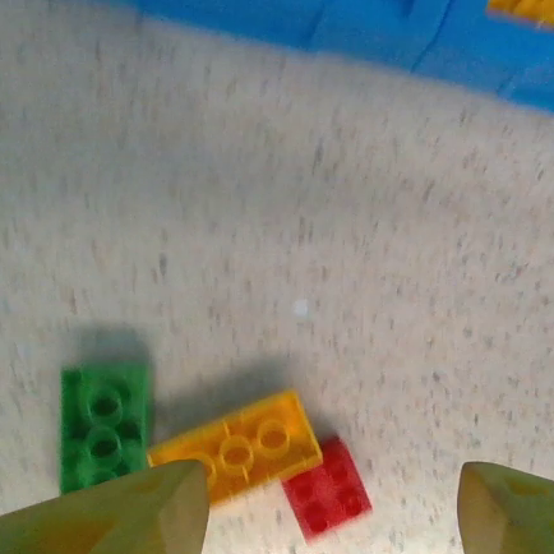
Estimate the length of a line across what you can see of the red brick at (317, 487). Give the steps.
True span ~ 3.1 cm
Endpoints: (289, 501), (356, 470)
Span in the image = sqrt((356 - 289)**2 + (501 - 470)**2) = 74 px
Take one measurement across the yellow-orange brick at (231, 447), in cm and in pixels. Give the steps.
True span ~ 3.1 cm
Endpoints: (219, 419), (250, 489)
Span in the image = sqrt((250 - 219)**2 + (489 - 419)**2) = 77 px
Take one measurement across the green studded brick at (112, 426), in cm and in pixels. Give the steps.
True span ~ 3.3 cm
Endpoints: (60, 426), (151, 426)
Span in the image = 151 - 60 = 91 px
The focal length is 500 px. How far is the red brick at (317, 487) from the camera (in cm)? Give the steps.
Depth = focal length * true span / span in the image = 500 * 3.1 / 74 = 20.9 cm
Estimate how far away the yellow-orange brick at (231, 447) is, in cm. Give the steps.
Depth = focal length * true span / span in the image = 500 * 3.1 / 77 = 20.1 cm
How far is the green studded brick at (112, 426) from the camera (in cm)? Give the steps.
Depth = focal length * true span / span in the image = 500 * 3.3 / 91 = 18.1 cm
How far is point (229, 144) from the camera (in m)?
0.222
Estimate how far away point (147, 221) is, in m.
0.216
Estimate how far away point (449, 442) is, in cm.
23.8
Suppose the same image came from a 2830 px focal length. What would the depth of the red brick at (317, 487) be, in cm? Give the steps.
Depth = focal length * true span / span in the image = 2830 * 3.1 / 74 = 118.6 cm
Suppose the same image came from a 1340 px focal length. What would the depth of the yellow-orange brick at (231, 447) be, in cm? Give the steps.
Depth = focal length * true span / span in the image = 1340 * 3.1 / 77 = 53.9 cm
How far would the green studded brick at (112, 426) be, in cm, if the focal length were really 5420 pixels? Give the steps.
Depth = focal length * true span / span in the image = 5420 * 3.3 / 91 = 196.5 cm
